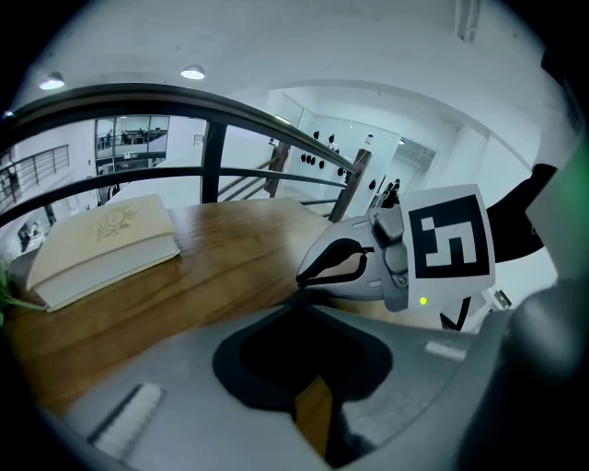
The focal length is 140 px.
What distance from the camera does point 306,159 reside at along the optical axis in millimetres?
3671

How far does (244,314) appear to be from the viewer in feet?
0.453

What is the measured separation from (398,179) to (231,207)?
15.145 feet

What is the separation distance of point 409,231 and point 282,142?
2.160 feet

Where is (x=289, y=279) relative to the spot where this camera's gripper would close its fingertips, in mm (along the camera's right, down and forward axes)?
(-19, 9, 93)

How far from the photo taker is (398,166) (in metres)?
3.208

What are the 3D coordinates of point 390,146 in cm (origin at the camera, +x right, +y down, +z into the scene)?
(218.1, -213.3, 253.4)

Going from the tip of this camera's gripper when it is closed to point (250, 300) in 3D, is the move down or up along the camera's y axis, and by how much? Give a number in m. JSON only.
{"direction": "down", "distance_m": 0.022}

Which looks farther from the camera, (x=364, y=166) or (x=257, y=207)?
(x=364, y=166)

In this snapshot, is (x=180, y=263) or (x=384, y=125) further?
(x=384, y=125)

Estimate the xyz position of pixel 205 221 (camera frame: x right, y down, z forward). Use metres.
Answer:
(-0.184, -0.034, 0.250)

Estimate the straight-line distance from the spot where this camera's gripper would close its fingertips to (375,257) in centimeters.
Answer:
7.9

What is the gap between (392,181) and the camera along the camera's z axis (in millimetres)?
3456

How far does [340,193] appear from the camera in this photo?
5.032 feet

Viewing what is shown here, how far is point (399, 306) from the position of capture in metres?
0.102

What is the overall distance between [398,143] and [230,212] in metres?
3.883

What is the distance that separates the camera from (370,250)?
133 mm

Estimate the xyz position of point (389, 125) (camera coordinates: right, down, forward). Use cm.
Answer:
(213.4, -259.6, 232.0)

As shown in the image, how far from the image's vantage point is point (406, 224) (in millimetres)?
89

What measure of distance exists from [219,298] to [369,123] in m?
4.136

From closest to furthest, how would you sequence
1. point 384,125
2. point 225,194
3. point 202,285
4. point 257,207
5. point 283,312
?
point 283,312 < point 202,285 < point 257,207 < point 225,194 < point 384,125

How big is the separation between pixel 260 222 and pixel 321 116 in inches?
174.07

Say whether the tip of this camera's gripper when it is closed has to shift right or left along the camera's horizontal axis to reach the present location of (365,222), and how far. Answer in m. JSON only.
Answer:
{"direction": "right", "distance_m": 0.065}

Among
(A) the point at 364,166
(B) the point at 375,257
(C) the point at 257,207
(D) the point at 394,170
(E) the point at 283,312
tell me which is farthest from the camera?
(D) the point at 394,170

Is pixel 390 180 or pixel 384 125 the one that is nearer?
pixel 384 125

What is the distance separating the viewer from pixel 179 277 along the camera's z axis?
0.461ft

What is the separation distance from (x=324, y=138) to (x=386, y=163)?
1.756 meters
